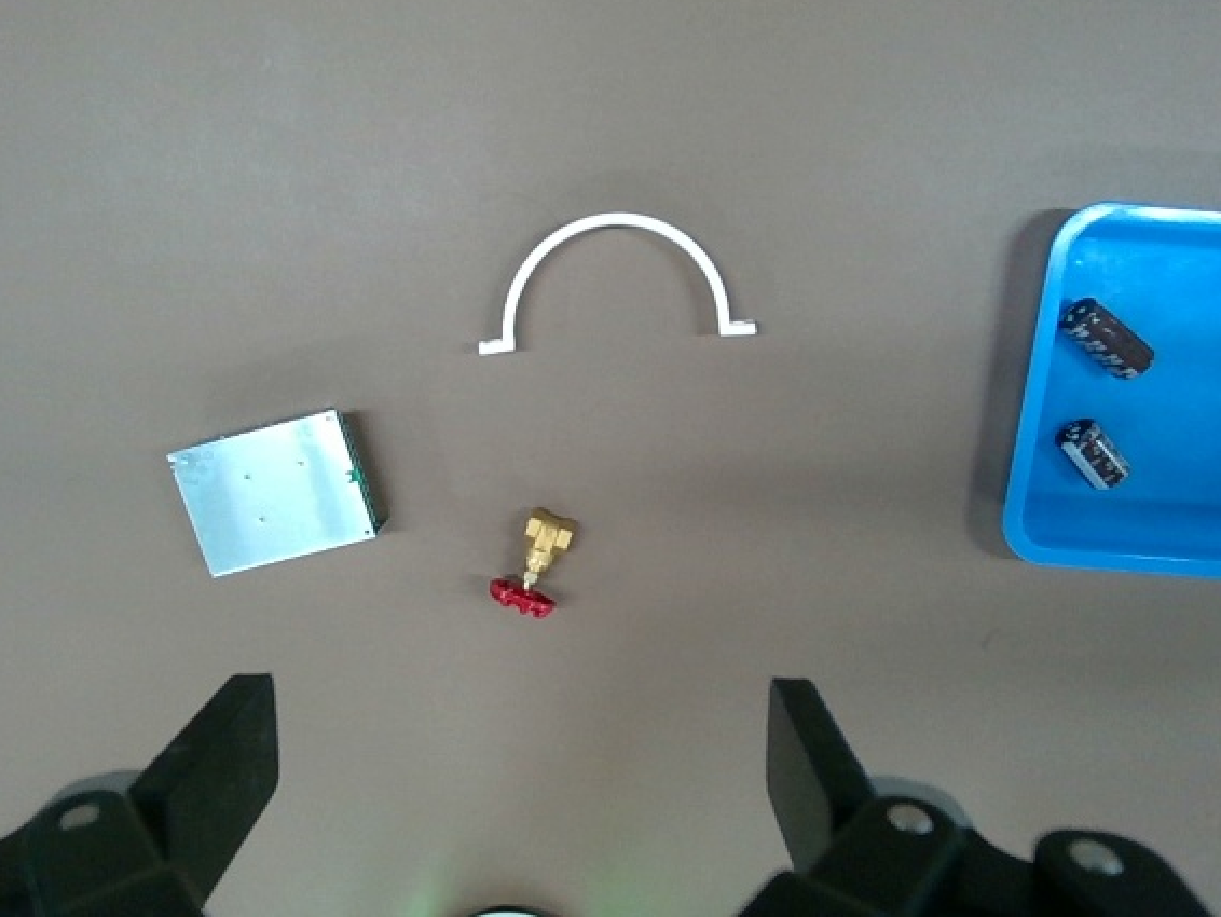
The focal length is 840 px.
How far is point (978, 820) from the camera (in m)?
0.693
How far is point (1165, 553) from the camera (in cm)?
62.2
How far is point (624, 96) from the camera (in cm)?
58.9
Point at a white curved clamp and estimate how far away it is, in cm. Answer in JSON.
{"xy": [732, 329], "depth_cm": 59.3}
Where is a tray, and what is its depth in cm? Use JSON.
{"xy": [1174, 270], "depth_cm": 60.7}
